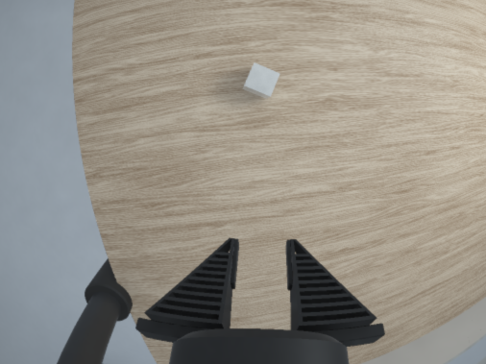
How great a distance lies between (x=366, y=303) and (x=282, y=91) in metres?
0.441

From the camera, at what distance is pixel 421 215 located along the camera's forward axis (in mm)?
413

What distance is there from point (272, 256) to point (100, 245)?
1.281 metres

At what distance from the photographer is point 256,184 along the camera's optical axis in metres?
0.371

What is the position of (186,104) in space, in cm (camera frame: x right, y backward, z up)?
(-7.8, -33.6, 10.5)

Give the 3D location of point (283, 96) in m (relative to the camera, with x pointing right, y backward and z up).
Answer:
(0.056, -0.343, 0.119)

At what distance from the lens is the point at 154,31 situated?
0.307 m

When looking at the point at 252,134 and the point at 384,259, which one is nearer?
the point at 252,134

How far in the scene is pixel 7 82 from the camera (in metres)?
1.030

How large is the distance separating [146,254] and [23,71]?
59.11 inches

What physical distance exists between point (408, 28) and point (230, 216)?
441mm

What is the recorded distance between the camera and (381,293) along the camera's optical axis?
0.449m

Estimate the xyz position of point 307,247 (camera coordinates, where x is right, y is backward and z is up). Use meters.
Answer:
(0.104, -0.403, -0.107)

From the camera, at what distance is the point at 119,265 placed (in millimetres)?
387

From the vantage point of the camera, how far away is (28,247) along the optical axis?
1282mm

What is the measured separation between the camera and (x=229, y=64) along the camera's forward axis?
0.327m

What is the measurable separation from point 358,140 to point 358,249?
7.52 inches

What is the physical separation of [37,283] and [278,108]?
79.17 inches

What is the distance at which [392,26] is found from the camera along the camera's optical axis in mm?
324
